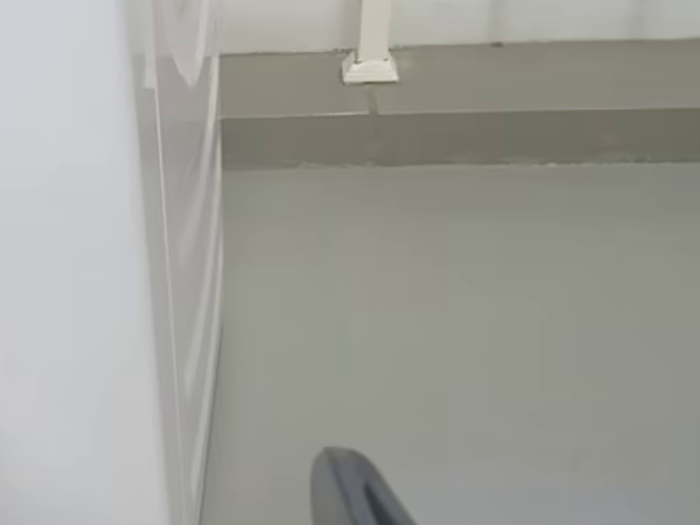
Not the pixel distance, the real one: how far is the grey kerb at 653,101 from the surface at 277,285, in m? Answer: Approx. 0.511 metres
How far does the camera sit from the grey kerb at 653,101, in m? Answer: Approx. 1.117 metres
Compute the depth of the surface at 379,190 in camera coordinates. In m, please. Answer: Approx. 1.063 metres
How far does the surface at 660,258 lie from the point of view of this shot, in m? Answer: Approx. 0.954 metres
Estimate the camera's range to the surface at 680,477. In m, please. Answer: Approx. 0.690 metres
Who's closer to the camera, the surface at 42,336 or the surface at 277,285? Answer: The surface at 42,336
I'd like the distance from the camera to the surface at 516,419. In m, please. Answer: Approx. 0.735 metres
